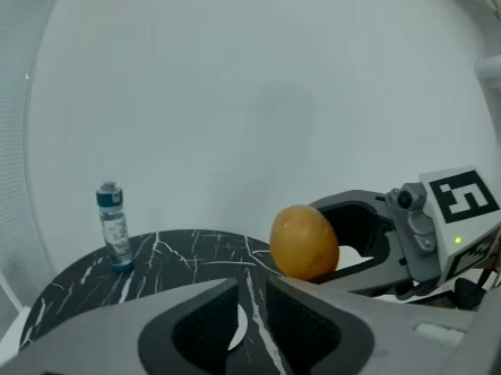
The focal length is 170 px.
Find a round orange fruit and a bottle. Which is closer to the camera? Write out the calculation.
Round orange fruit: at (303, 241), depth ≈ 13.8 cm
Bottle: at (110, 197), depth ≈ 34.7 cm
Compare the depths: 13.8 < 34.7
Answer: round orange fruit
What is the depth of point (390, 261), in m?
0.12
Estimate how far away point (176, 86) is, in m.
0.65
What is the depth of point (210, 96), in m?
0.67
